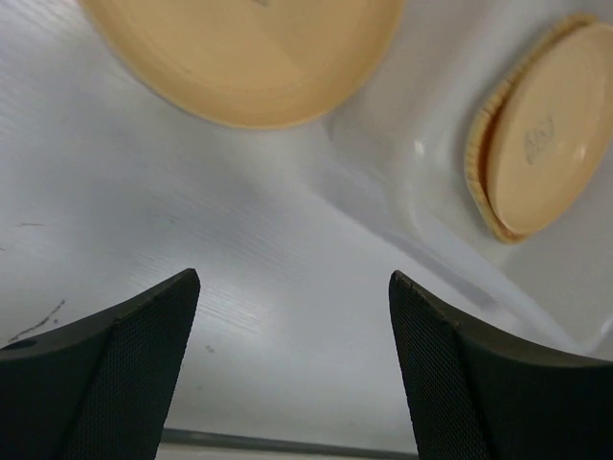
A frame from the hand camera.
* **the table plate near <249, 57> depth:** 0.237 meters
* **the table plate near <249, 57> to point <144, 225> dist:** 0.127 meters
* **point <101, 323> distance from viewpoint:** 0.091 meters
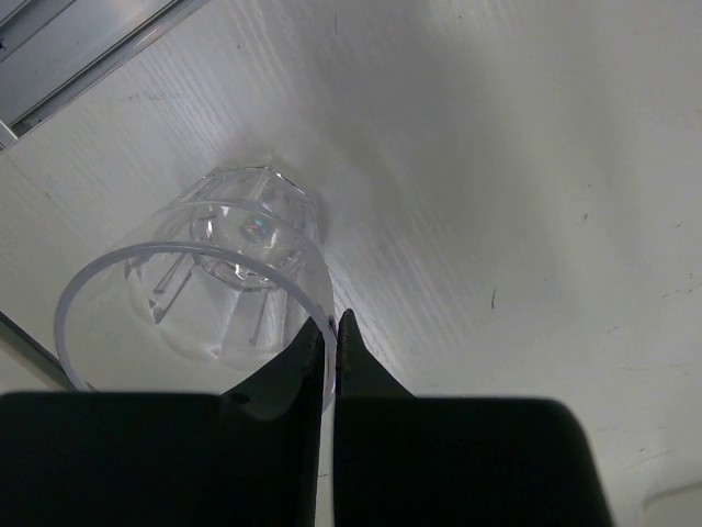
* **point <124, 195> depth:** 0.197 meters
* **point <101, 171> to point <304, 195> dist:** 0.092 meters
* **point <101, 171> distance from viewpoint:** 0.191 meters
